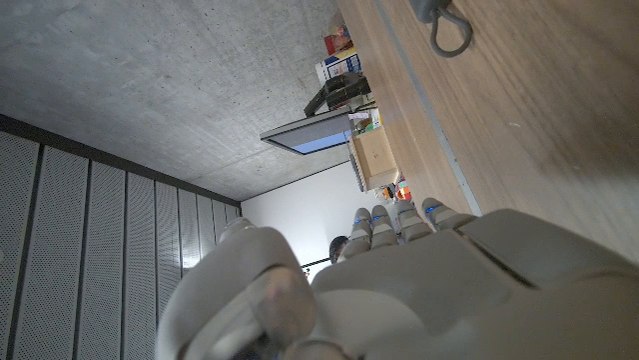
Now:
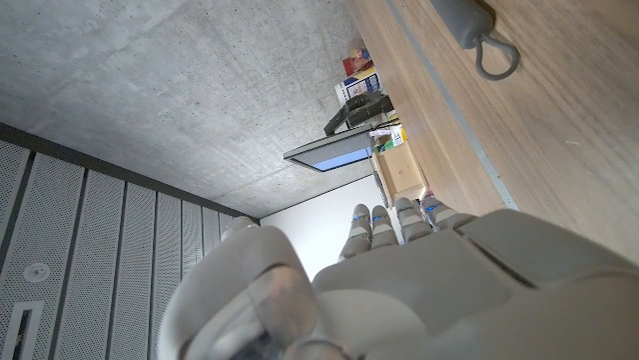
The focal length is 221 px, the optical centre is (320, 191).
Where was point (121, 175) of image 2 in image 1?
[84, 153]
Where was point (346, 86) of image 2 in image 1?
[327, 65]
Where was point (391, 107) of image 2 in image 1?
[369, 89]
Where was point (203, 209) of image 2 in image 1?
[179, 191]
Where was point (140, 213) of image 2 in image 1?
[108, 194]
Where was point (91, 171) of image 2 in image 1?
[47, 147]
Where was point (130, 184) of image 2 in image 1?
[95, 163]
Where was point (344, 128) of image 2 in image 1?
[324, 110]
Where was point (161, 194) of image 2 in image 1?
[131, 174]
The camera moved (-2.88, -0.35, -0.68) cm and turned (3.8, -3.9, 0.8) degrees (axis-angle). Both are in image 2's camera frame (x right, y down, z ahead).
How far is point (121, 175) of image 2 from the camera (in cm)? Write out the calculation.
Match in image 1: (84, 153)
Lens distortion: small
Corrected for the turn = (84, 153) rotated by (-3.8, 3.9, -0.8) degrees = (115, 173)
Disparity in x = 115 − 121 = -6 px, too small to triangulate
Estimated depth ≈ 141.4 cm
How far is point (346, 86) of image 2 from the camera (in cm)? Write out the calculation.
Match in image 1: (327, 65)
Lens distortion: small, but non-square pixels can throw off triangulation
Estimated depth ≈ 101.7 cm
